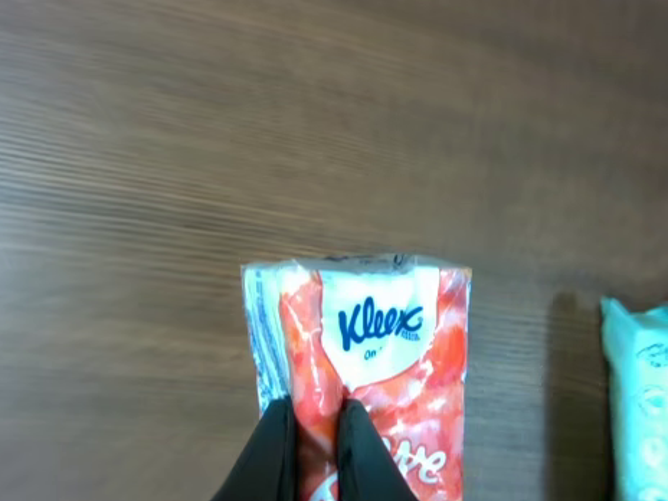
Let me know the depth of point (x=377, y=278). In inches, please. 3.5 in.
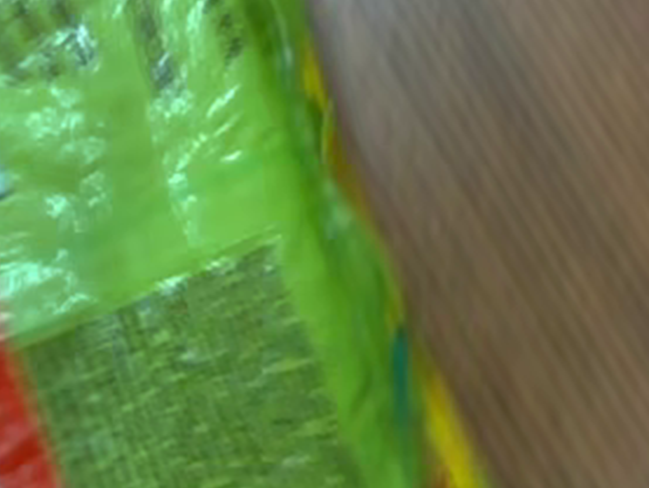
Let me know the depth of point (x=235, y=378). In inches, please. 3.7 in.
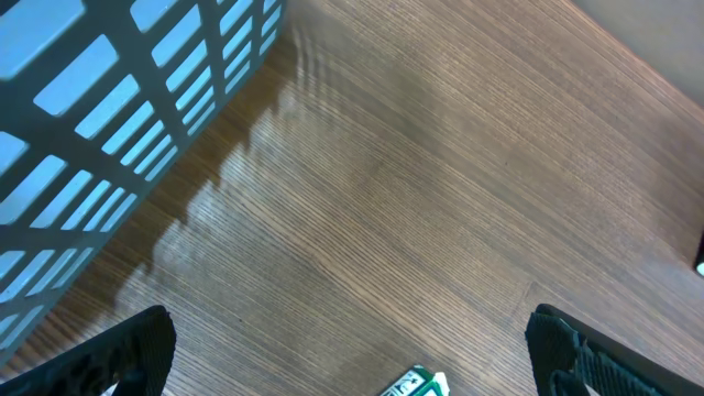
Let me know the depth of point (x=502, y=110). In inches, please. 13.0 in.
